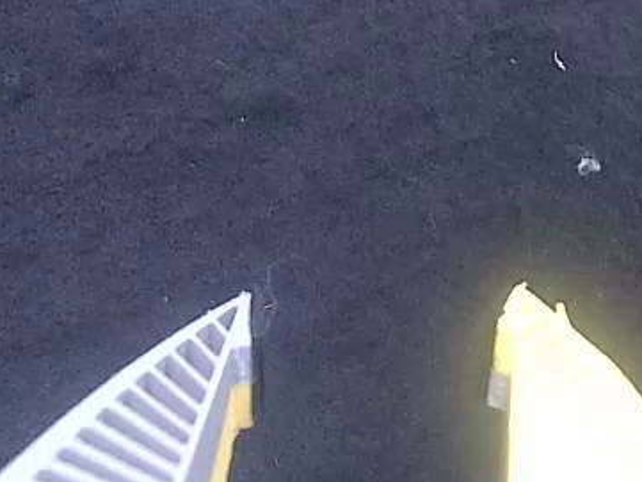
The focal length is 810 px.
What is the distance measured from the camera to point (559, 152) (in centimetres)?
26.6

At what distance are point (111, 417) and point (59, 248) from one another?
11.2 centimetres

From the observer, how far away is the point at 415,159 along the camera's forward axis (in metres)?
0.247

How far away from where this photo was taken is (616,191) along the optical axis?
0.881 feet

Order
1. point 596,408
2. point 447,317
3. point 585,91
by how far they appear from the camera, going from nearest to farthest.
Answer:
point 596,408 < point 447,317 < point 585,91

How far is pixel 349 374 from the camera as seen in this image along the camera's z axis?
0.221 meters

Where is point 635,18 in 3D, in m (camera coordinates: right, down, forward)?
(0.118, -0.083, 0.296)

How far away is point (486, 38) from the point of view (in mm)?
270

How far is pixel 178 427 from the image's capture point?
0.104 m

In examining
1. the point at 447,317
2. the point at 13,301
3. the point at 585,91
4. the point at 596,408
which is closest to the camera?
the point at 596,408

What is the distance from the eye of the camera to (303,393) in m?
0.216

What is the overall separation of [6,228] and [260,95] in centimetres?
8.0

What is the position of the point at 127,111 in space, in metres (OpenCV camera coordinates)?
(-0.053, -0.036, 0.223)

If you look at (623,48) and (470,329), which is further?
(623,48)

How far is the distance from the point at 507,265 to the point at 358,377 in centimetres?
6.1

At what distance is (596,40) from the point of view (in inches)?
11.27

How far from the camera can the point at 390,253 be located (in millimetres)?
235

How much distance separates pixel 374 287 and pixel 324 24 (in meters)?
0.085

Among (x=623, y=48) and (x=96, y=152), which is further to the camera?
(x=623, y=48)

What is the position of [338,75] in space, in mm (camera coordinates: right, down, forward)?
(5, -51, 247)

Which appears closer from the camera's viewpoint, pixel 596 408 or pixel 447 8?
pixel 596 408

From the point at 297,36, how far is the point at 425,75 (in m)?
0.043

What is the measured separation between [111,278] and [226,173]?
4.3 centimetres
